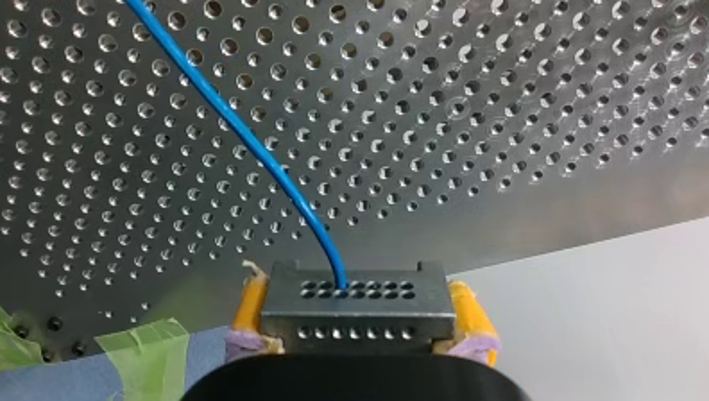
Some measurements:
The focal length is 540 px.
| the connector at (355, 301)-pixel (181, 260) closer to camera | The connector at (355, 301). |
